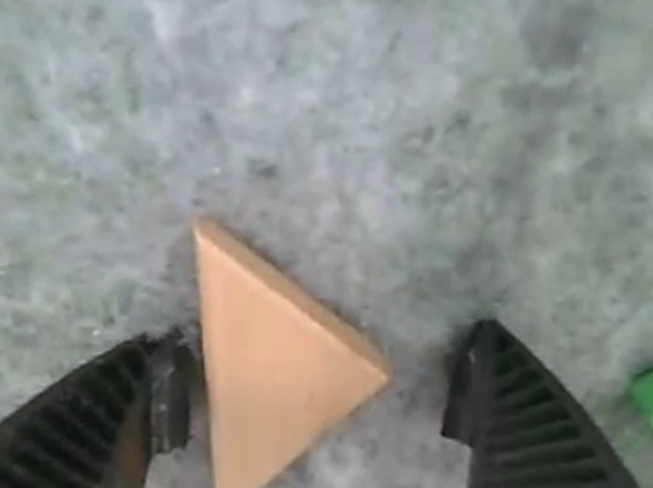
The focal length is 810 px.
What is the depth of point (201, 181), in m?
0.107
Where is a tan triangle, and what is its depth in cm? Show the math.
Location: (270, 362)
Opposite edges: (205, 370), (382, 355)
Apparent size = √((382 - 205)² + (370 - 355)²) = 178 px
True size ≈ 2.5 cm
Distance from the camera = focal length · true size / apparent size = 810 · 2.5 / 178 = 11.4 cm
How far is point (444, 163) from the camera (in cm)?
10.6
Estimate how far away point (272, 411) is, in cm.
11.6
